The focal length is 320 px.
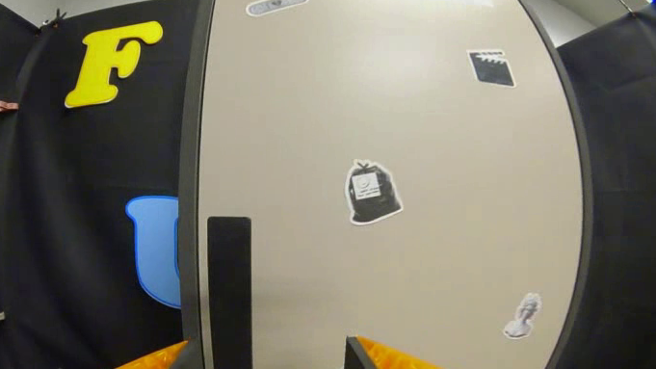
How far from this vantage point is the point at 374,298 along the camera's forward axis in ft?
0.77

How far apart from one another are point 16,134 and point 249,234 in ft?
2.91

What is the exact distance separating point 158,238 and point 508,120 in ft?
2.32

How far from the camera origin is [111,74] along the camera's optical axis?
0.66m

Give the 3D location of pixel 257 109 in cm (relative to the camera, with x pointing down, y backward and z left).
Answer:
(-7.2, -25.0, 5.6)

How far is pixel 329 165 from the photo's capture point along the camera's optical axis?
24.7 centimetres

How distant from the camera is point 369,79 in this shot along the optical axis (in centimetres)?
25.9

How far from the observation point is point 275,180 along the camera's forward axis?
0.24m

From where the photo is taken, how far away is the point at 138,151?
2.170 ft

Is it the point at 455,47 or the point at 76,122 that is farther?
the point at 76,122

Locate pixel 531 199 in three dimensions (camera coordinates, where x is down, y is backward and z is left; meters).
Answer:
(0.011, -0.247, -0.189)

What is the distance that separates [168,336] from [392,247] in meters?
0.67

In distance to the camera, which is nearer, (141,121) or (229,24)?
(229,24)

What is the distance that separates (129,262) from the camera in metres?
0.62

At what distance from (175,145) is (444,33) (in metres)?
0.63

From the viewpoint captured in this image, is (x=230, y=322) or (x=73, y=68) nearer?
(x=230, y=322)

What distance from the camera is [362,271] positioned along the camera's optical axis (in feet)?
0.78

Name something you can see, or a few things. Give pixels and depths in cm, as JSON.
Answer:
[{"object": "shoe cabinet", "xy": [391, 236], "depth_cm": 24.1}, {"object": "dark vertical handle", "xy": [228, 299], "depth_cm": 22.7}]
